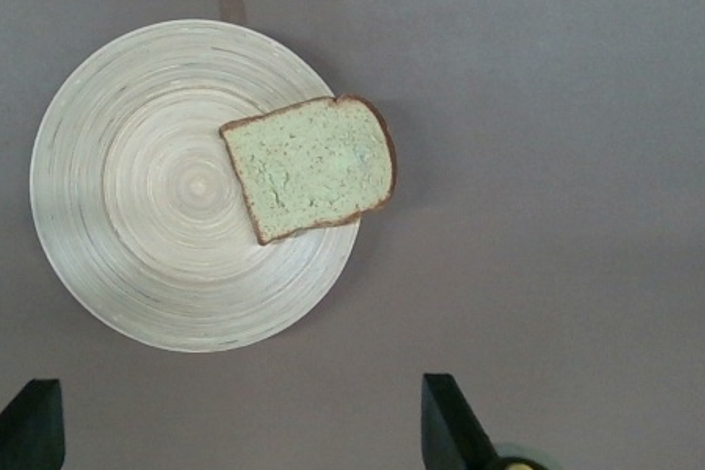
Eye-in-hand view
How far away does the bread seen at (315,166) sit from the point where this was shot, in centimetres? It's 52.2 centimetres away.
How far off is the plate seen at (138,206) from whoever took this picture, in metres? Looks like 0.577 metres.
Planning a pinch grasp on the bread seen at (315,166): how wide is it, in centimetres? Around 14.1 centimetres, I'd say.
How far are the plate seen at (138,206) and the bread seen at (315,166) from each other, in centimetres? About 17.8 centimetres, straight-line.
